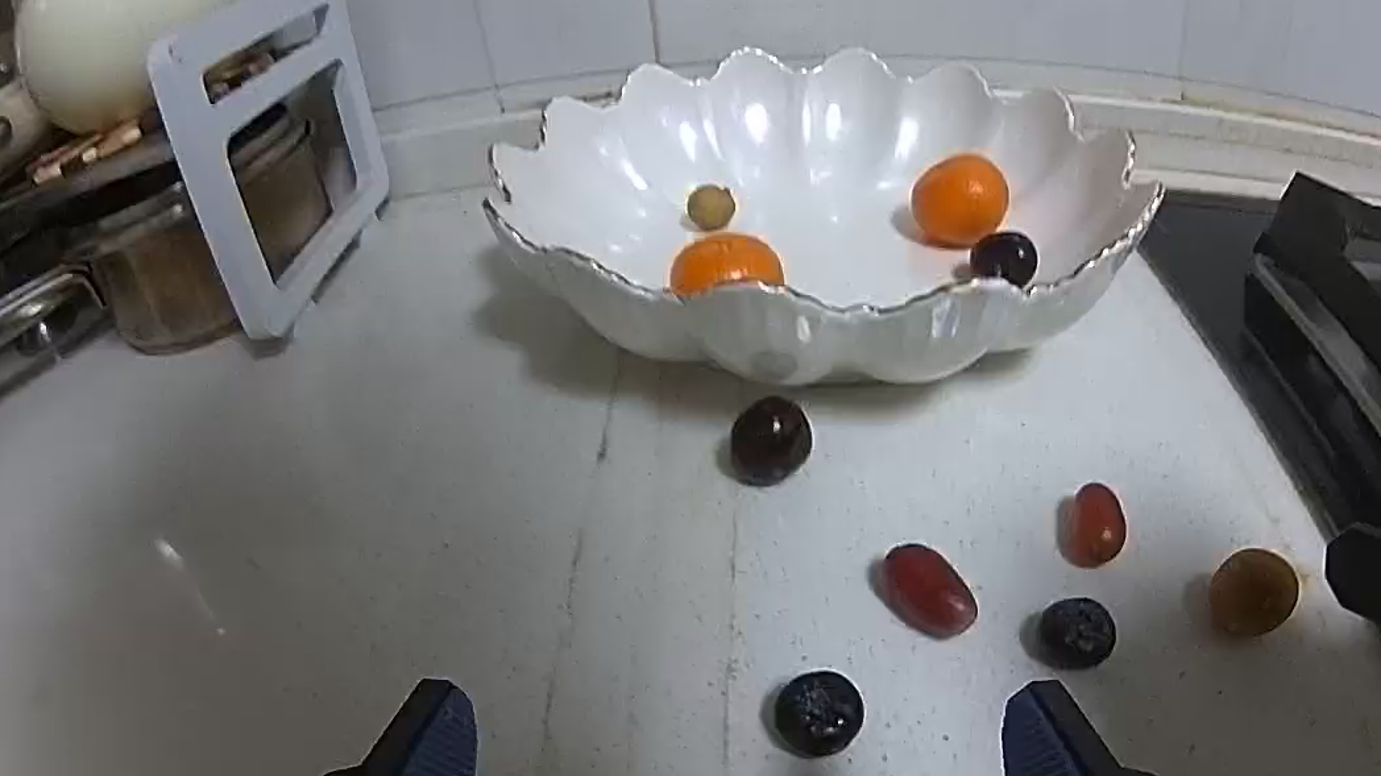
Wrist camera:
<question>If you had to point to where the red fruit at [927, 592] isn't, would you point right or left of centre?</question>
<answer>left</answer>
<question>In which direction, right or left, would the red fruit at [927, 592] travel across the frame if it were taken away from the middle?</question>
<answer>right</answer>
